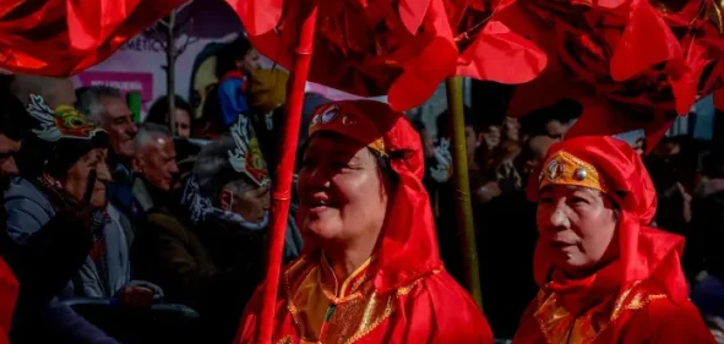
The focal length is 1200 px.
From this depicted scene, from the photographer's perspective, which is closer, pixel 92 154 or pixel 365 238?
pixel 365 238

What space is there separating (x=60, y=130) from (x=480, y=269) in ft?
7.31

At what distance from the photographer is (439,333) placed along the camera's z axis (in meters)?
3.30

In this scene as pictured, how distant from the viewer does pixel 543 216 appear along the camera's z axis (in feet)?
14.0

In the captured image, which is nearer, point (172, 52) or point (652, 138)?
point (652, 138)

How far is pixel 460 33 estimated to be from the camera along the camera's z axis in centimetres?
345

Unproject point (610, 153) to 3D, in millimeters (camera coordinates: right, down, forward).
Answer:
(871, -65, 4245)

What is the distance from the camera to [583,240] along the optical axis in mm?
4202

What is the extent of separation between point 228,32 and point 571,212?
5.11 m

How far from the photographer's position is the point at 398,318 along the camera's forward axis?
338 cm

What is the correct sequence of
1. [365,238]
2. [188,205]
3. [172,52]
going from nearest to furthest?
[365,238], [188,205], [172,52]

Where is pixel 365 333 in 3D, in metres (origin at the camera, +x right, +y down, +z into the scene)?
(0.01, 0.46, 3.42)

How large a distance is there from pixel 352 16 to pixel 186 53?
5503 millimetres

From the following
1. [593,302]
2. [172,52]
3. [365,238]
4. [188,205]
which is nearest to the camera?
[365,238]

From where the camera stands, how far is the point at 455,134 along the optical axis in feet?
13.8

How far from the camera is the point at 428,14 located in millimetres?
3127

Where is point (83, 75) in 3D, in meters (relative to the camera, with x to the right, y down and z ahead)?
(-1.86, -0.65, 7.91)

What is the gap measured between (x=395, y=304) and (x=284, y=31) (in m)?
0.84

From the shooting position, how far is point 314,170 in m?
3.52

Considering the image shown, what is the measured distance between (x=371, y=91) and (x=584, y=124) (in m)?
1.11

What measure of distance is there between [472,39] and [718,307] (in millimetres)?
3316

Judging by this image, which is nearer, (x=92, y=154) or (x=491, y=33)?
(x=491, y=33)

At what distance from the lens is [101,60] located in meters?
2.95
